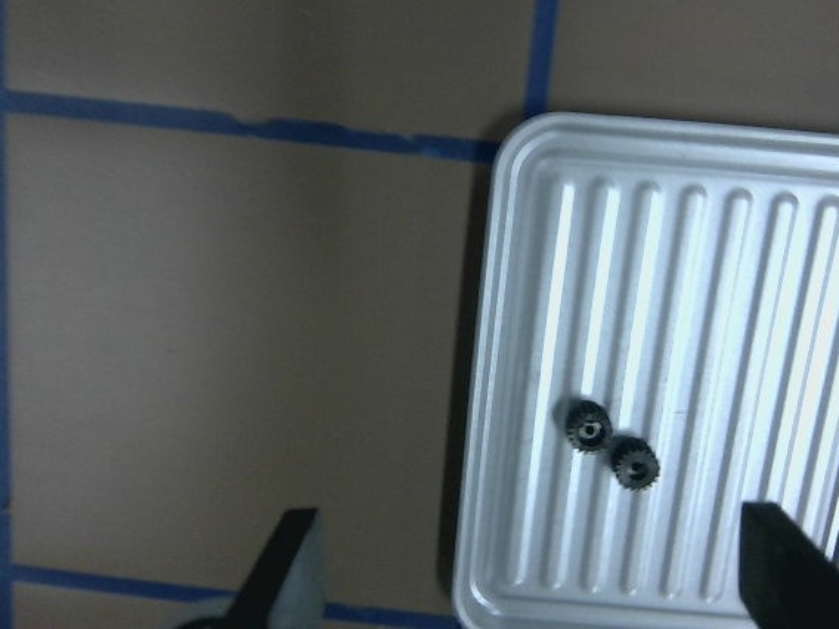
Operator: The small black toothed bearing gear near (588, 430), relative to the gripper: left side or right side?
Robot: Right.
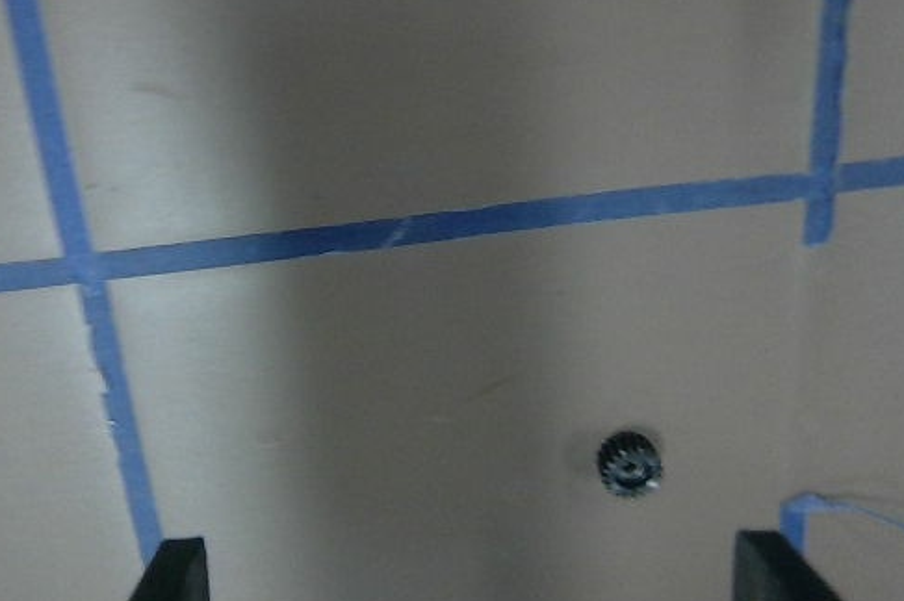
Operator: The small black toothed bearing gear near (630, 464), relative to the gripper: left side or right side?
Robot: Right.
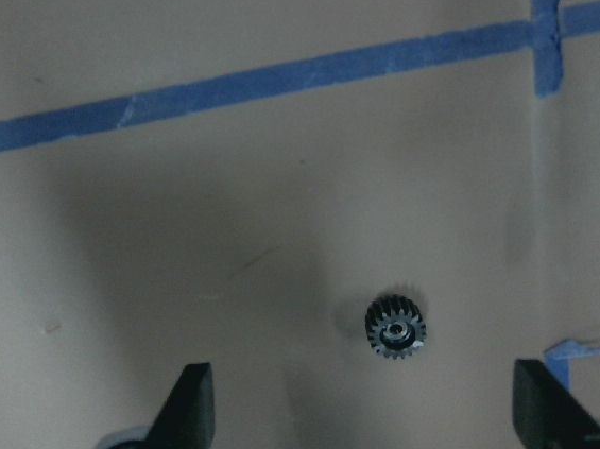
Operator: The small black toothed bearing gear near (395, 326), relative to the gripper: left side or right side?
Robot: Right.
